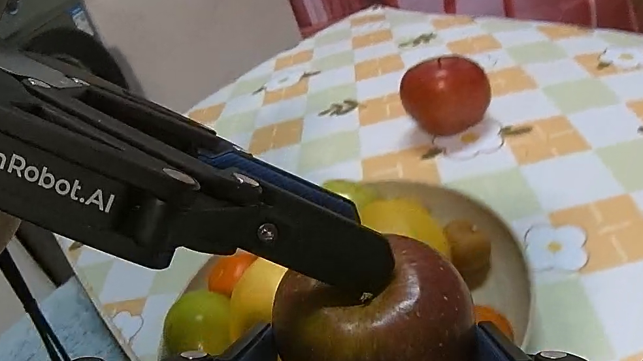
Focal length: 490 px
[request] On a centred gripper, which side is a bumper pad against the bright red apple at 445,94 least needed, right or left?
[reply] Left.
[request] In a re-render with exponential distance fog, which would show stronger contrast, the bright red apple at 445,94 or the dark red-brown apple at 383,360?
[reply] The dark red-brown apple.
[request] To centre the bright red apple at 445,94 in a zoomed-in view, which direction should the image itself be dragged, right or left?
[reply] Left.
